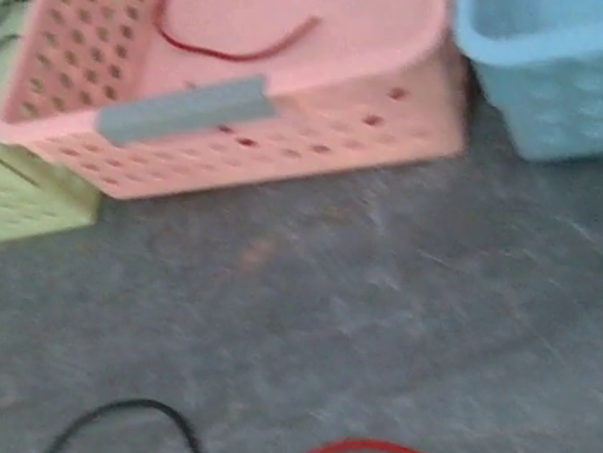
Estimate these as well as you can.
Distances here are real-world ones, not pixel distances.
Distance, the spot at pixel (167,244) to the spot at pixel (519,21)? Round it. Answer in a sentence.
The vector from the spot at pixel (167,244) to the spot at pixel (519,21) has a length of 8 inches.
How far from the camera would you say the spot at pixel (270,356) is? Round it. Answer in a sentence.
The distance between the lens and the spot at pixel (270,356) is 12 inches.
Less than 7.5 inches from the camera: is that where the spot at pixel (155,232) is? Yes or no?
No
Say the depth of the spot at pixel (167,244). Round it. Answer in a sentence.
The estimated depth of the spot at pixel (167,244) from the camera is 14 inches.
i need the depth for the spot at pixel (188,323)
Round it. Answer in a sentence.
The spot at pixel (188,323) lies at roughly 13 inches from the camera.
Please report how much more distance separates the camera from the spot at pixel (98,79) than from the spot at pixel (519,21). Round it. Answer in a sentence.
Compared with the spot at pixel (519,21), the spot at pixel (98,79) is farther from the lens by 3 inches.
